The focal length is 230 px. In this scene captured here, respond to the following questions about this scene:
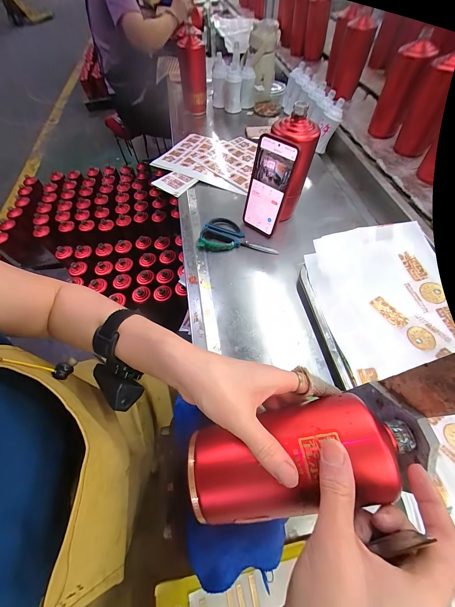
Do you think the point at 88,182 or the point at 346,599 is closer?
the point at 346,599

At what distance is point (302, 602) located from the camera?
0.123m

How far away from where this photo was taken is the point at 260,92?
2.762ft

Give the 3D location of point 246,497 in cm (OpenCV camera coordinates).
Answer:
(1.6, 16.6, 19.5)

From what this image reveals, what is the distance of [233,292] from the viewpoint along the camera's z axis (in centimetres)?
42.1

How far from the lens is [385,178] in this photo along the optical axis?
22.36 inches

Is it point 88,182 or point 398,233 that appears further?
point 88,182

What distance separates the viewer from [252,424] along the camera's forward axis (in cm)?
17.5

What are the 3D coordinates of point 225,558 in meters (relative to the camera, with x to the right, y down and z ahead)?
(-0.002, 0.236, 0.211)

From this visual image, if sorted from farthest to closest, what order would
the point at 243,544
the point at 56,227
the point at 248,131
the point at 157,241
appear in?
1. the point at 56,227
2. the point at 157,241
3. the point at 248,131
4. the point at 243,544

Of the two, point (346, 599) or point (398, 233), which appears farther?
point (398, 233)

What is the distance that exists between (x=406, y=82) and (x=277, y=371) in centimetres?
83.2

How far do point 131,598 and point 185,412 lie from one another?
246mm

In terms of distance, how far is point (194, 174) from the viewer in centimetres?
60.5

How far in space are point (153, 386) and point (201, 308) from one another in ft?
0.590

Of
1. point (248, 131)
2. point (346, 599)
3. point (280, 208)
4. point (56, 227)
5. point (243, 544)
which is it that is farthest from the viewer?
point (56, 227)

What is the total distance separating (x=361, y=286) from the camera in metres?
0.416

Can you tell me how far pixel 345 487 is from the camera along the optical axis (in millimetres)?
156

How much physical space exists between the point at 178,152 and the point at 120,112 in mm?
912

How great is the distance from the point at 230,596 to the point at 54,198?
1681 mm

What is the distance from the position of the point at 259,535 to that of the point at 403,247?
19.59 inches

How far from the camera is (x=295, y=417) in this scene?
211 millimetres

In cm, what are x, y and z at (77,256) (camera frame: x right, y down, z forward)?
(-70.1, -22.0, 106.4)
